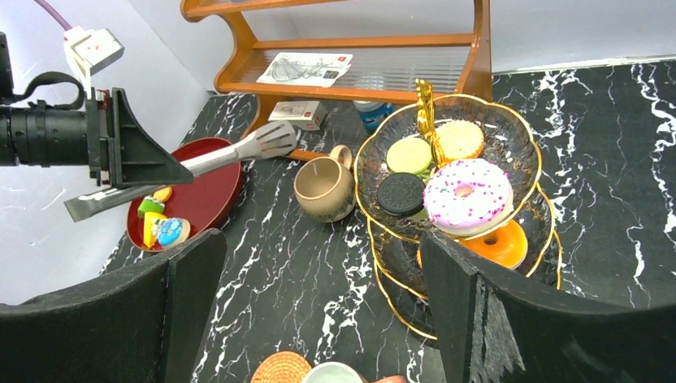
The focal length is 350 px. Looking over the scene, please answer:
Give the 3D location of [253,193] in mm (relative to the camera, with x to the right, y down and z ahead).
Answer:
(-175, 5, 731)

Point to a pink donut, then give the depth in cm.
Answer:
[466, 196], 26.8 cm

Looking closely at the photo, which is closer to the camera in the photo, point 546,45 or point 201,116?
point 546,45

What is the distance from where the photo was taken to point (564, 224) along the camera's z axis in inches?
18.83

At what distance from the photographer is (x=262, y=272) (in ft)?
2.017

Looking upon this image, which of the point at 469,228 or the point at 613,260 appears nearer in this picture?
the point at 469,228

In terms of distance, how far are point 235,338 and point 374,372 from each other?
0.237m

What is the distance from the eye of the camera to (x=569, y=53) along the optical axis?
61.6 cm

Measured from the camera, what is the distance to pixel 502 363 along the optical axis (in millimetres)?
77

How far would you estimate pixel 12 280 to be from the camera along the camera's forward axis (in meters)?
0.680

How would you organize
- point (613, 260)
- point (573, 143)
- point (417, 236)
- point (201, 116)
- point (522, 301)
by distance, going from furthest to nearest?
point (201, 116)
point (573, 143)
point (613, 260)
point (417, 236)
point (522, 301)

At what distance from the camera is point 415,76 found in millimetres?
531

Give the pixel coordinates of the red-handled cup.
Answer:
(331,376)

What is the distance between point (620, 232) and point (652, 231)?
3.3 cm

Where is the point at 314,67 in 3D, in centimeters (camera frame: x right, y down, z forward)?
(-4.2, -21.9, 62.3)

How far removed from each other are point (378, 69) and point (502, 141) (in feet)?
1.020

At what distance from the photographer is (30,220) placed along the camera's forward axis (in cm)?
69.7

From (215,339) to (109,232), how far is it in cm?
44.1

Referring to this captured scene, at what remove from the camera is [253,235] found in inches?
26.36
